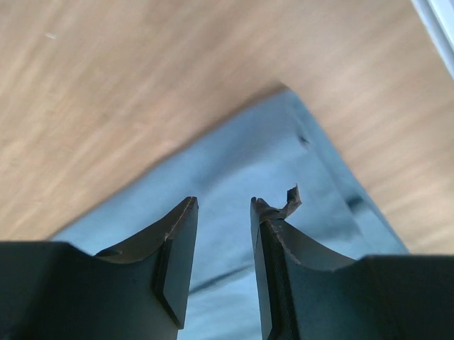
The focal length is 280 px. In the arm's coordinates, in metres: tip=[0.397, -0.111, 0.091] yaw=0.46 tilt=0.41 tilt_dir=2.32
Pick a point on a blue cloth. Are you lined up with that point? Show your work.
Blue cloth: at (273, 148)
Spot straight below the gripper: (236, 148)
Error right in the picture ≈ 0.029 m
Error up in the picture ≈ 0.001 m
Picture right, in the arm's axes = (cos(yaw), sin(yaw)) = (cos(0.46), sin(0.46)) = (0.896, 0.444)
Picture up, in the arm's axes = (-sin(yaw), cos(yaw)) = (-0.444, 0.896)
Move = error right × picture right + error up × picture up = 0.029 × (0.896, 0.444) + 0.001 × (-0.444, 0.896) = (0.026, 0.014) m
New position = tip + move = (0.397, -0.111) + (0.026, 0.014) = (0.423, -0.097) m
Distance to move = √(0.026² + 0.014²) = 0.030 m
Lined up (within 0.02 m)? 0.030 ≥ 0.02, so no
